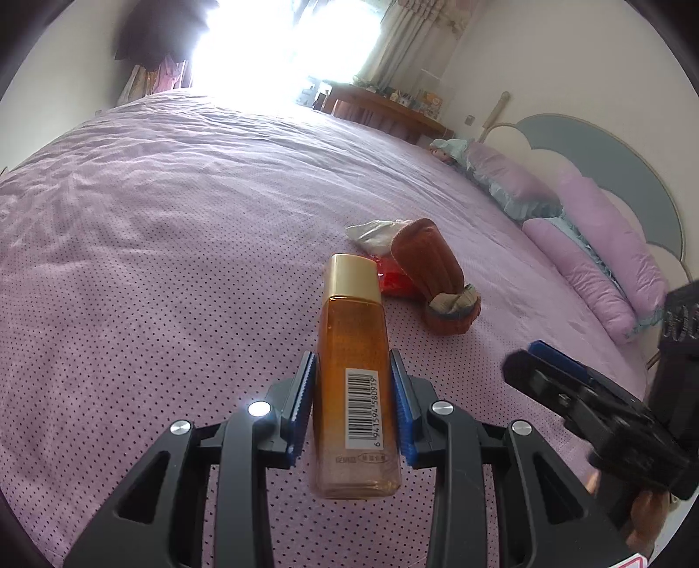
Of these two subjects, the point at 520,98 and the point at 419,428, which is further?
the point at 520,98

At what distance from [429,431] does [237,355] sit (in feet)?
0.359

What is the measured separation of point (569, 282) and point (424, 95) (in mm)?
2140

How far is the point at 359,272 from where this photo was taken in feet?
0.464

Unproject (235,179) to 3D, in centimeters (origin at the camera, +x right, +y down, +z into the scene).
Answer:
(-13.5, -13.1, 27.4)

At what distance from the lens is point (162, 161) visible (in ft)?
0.830

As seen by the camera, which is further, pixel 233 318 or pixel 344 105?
pixel 344 105

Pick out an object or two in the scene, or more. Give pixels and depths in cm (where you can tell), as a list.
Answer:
- red wrapper (396, 282): 22.0 cm
- headboard (629, 175)
- doll (446, 151): 127.9 cm
- amber bottle (354, 372): 9.9 cm
- white wrapper (376, 234): 26.4 cm

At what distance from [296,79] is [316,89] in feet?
0.647

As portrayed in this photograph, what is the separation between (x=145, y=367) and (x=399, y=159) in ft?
2.949

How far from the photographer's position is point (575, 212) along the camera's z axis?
2.257 ft

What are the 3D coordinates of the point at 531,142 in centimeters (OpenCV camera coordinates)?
(112.4, -93.2, 119.6)

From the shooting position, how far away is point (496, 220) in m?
0.800

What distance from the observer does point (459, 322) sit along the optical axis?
19.9 centimetres

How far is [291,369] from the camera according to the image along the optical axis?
14.5 cm

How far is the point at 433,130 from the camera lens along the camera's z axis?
186.7cm

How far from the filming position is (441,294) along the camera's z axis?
0.208m

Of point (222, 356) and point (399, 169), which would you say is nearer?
point (222, 356)
